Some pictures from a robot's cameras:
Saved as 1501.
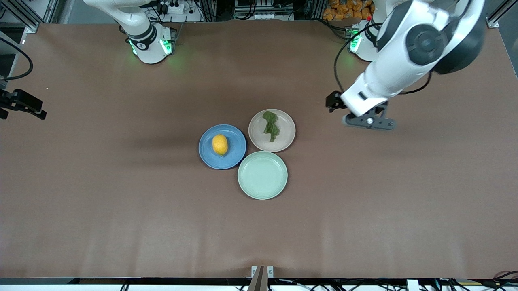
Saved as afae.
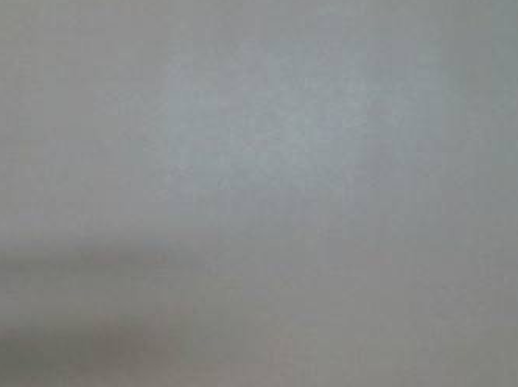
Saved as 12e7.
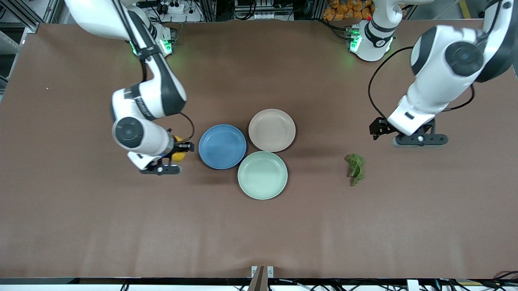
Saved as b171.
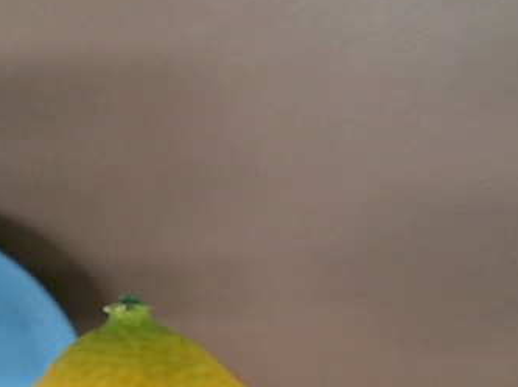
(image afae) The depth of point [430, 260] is 24.6 inches.
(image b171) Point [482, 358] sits 13.3 inches from the camera.
